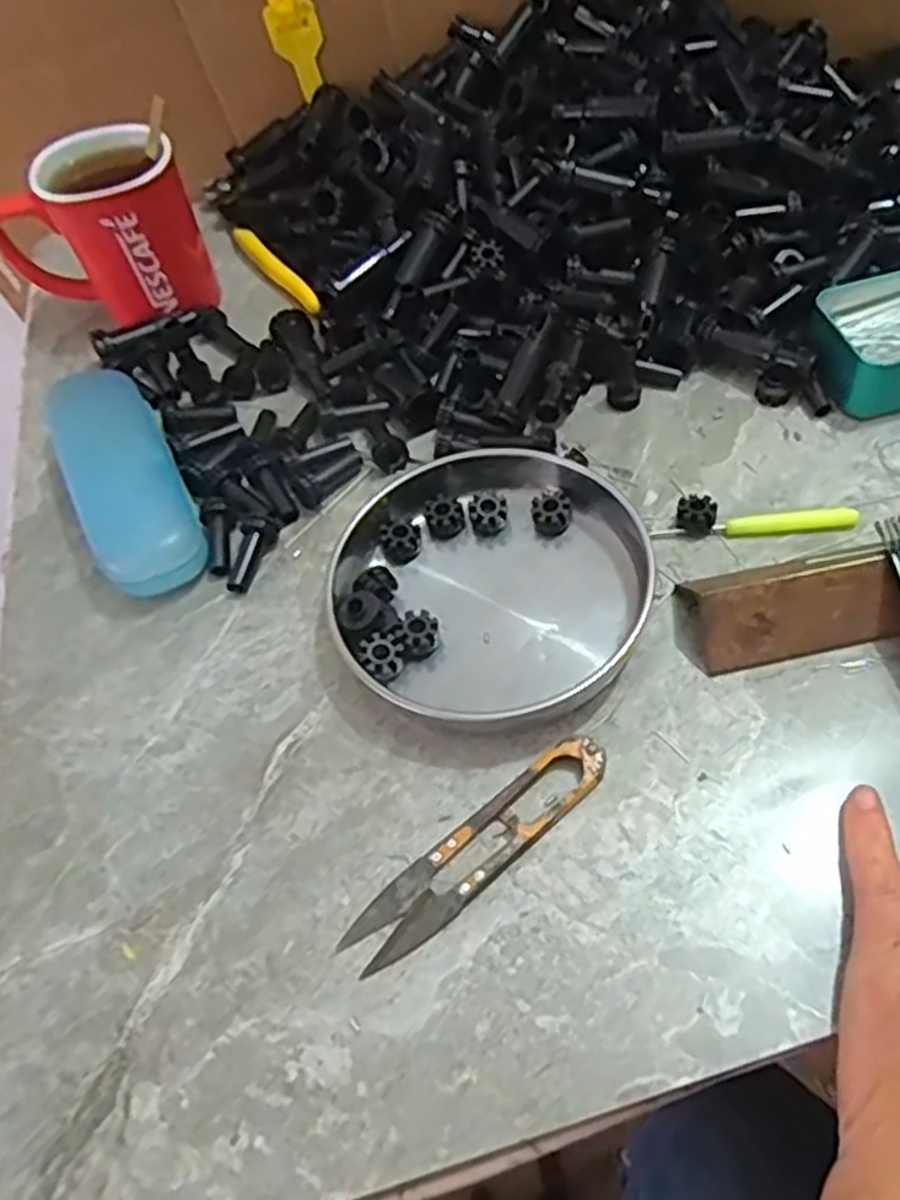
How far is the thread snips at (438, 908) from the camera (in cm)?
32.3
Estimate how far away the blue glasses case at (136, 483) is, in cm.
42.3
